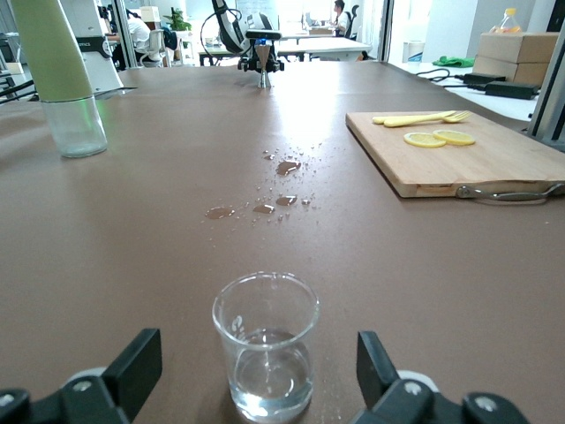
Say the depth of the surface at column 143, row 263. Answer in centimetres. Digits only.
28.3
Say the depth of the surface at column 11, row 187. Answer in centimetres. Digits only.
42.3
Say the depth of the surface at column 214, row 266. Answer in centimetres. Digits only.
27.7
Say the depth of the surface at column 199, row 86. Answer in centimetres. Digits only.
109.1
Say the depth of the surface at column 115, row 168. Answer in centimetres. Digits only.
47.6
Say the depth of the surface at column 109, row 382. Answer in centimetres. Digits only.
11.3
